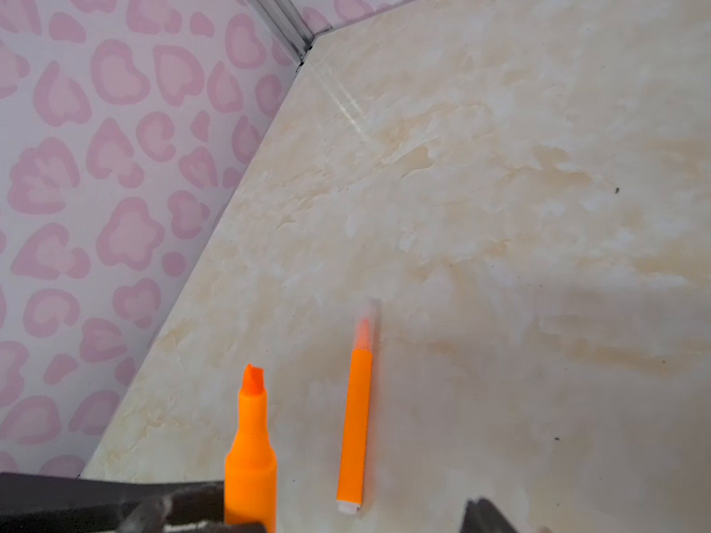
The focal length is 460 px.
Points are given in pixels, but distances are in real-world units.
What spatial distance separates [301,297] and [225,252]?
15.2 cm

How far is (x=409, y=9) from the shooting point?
538 mm

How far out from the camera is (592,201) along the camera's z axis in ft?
0.977

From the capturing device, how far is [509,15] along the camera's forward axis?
0.430 metres

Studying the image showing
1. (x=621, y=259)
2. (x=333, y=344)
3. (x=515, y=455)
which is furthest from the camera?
(x=333, y=344)

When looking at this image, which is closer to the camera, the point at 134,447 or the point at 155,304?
the point at 134,447

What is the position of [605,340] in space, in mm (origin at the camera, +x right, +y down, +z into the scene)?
(129, 36, 255)

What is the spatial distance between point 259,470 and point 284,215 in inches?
14.74

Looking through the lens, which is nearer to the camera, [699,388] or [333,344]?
[699,388]

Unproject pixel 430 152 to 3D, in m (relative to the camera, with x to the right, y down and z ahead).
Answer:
(0.062, -0.092, 0.402)

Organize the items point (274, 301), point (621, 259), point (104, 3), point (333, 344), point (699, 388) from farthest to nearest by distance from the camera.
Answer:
point (104, 3)
point (274, 301)
point (333, 344)
point (621, 259)
point (699, 388)

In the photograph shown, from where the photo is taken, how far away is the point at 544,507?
0.233 meters

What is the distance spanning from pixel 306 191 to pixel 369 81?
0.141 metres

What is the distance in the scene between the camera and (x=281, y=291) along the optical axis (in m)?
0.425

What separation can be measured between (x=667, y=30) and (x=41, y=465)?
2.373 ft

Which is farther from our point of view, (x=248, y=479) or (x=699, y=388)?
(x=699, y=388)

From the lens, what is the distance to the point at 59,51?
488 mm

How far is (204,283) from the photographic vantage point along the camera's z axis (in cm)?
50.9

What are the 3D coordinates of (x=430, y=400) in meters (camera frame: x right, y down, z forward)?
(0.045, 0.078, 0.291)

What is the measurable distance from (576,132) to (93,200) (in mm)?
513

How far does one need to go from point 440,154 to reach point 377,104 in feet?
0.405

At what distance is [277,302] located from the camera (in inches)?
16.53

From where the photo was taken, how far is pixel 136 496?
0.417ft
